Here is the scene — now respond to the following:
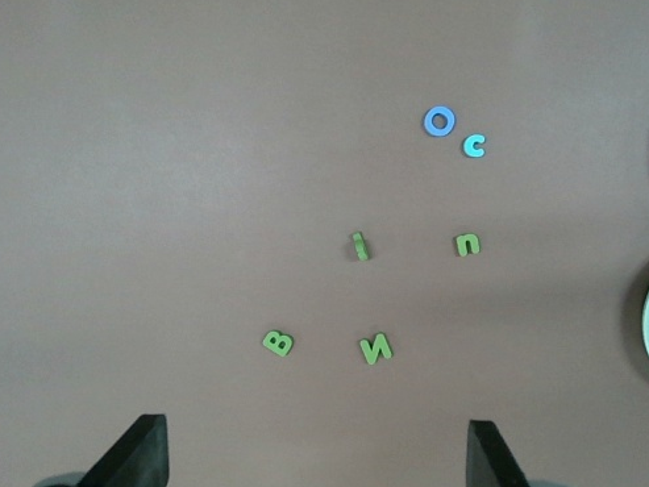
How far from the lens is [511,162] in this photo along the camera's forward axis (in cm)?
57.5

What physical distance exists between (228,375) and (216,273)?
126 mm

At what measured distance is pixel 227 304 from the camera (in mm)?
612

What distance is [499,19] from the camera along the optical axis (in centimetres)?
56.1

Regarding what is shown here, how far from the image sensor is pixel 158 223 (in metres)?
0.607

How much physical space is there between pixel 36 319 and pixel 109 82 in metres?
0.296

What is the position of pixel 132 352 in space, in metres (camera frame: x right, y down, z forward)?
(-0.232, 0.131, 0.625)

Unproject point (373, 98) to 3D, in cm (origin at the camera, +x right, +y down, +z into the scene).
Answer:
(5.6, -16.4, 57.7)

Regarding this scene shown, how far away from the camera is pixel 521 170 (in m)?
0.575

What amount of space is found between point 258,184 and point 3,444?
45.7 cm

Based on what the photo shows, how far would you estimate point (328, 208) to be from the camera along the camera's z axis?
59.3cm

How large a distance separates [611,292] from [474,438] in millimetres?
535

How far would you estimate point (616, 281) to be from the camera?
58.2 cm

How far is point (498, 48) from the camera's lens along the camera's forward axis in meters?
0.564

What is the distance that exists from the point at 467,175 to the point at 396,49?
0.163 meters

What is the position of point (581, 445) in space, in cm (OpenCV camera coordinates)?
(31.6, 24.9, 60.4)

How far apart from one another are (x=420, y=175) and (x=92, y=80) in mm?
389

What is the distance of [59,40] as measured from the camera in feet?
1.941

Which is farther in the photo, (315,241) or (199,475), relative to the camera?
(199,475)

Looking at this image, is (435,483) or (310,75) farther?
(435,483)

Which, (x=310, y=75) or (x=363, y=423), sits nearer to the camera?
(x=310, y=75)
